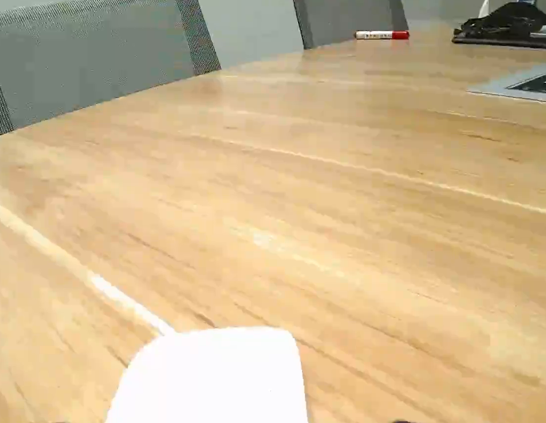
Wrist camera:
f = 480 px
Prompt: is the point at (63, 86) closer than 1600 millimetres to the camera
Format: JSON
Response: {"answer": true}

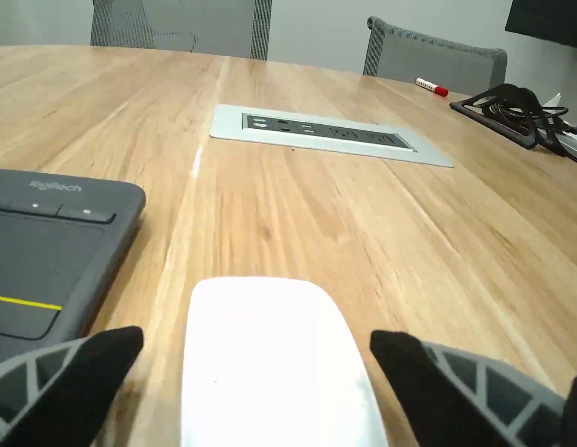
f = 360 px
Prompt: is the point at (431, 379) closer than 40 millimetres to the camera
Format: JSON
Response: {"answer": false}

